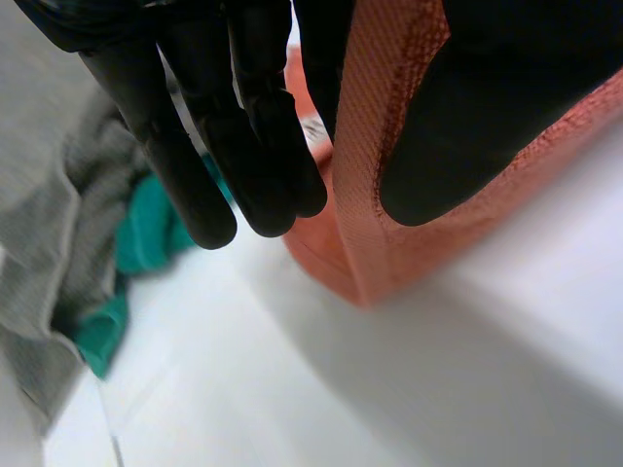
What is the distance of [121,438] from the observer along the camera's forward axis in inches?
10.40

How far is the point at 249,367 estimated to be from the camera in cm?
23.0

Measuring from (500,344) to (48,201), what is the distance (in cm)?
36.7

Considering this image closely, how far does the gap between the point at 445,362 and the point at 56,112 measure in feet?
2.32

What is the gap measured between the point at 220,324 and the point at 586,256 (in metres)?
0.21

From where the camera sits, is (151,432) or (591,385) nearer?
(591,385)

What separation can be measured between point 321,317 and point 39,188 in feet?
0.97

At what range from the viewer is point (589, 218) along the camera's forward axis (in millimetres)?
166

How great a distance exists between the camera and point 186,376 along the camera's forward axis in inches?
10.13

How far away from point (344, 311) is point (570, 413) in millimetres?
109

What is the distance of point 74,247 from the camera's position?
0.32m

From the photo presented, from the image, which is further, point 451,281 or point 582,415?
point 451,281

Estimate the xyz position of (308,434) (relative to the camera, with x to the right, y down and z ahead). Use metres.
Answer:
(-0.002, 0.099, 0.189)

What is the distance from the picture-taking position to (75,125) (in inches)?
12.66

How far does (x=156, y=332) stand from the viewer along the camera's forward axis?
29.9 centimetres

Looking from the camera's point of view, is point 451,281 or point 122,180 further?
point 122,180

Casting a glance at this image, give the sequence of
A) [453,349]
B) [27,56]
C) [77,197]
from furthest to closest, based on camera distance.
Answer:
[27,56], [77,197], [453,349]

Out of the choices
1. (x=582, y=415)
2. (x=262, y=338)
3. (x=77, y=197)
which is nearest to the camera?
(x=582, y=415)

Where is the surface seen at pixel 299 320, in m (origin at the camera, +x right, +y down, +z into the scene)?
(-0.008, 0.049, 0.225)

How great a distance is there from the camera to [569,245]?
16.5cm

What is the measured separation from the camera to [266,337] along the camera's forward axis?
23.4 centimetres

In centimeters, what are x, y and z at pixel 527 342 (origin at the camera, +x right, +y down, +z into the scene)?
(8.8, 4.4, 15.6)

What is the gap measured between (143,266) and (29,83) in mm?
489
